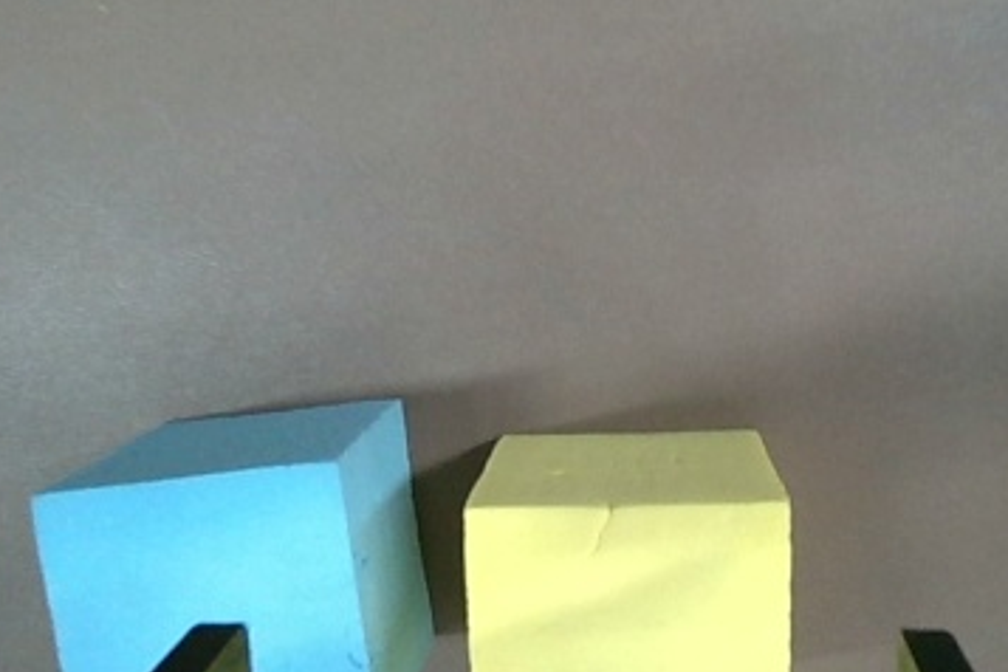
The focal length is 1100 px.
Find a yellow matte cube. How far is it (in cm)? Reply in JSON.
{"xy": [622, 554], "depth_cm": 20.4}
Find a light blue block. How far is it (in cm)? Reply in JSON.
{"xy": [266, 520], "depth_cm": 20.6}
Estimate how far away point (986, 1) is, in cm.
25.5
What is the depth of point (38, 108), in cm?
25.6
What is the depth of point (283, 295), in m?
0.261
